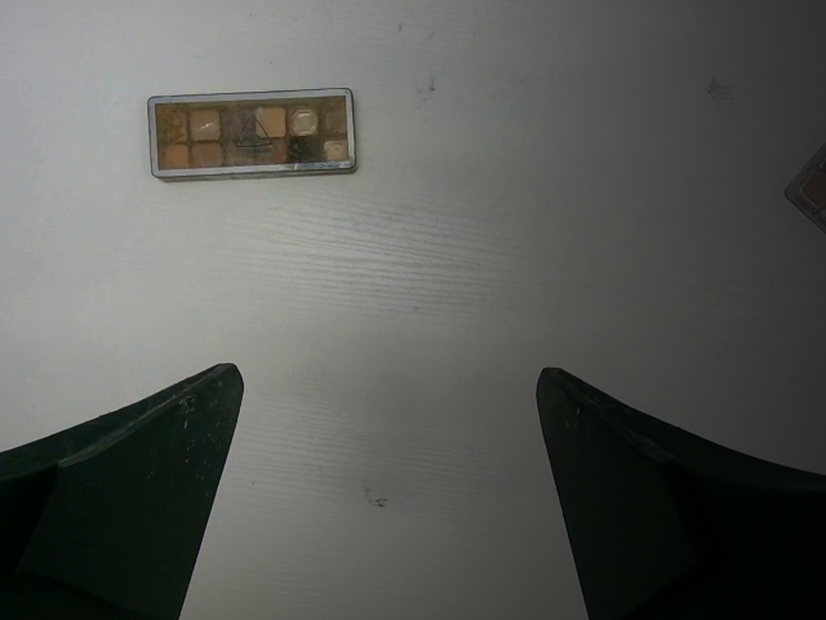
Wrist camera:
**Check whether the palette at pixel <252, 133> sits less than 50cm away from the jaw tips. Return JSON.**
{"value": true}

